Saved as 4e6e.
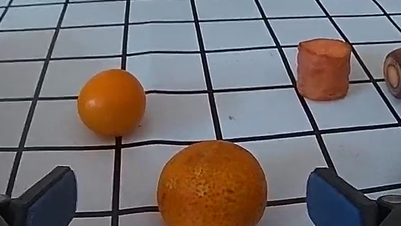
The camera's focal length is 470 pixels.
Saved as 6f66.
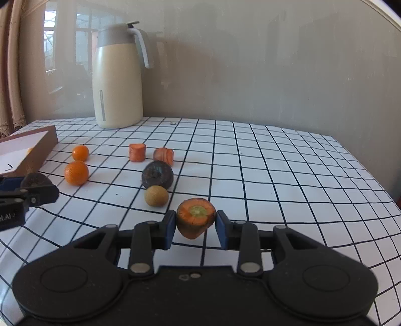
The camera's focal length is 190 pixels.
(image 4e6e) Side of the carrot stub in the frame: right.
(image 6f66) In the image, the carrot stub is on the left.
